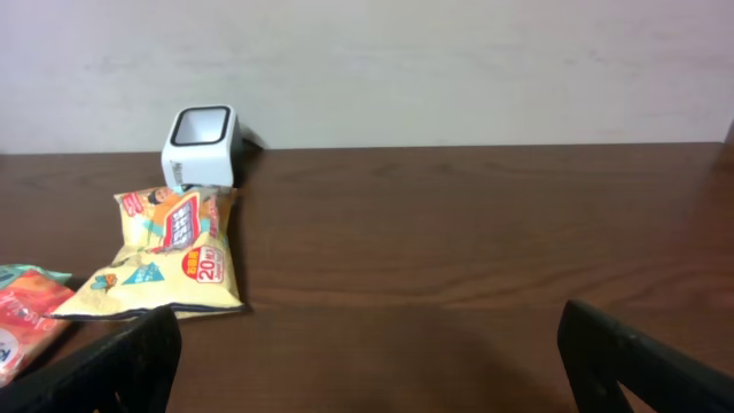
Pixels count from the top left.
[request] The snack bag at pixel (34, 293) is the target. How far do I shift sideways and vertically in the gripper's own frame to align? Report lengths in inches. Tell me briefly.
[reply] The gripper should go 10.1 in left and 4.3 in down.
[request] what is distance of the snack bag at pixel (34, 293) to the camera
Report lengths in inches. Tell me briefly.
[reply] About 11.3 in.
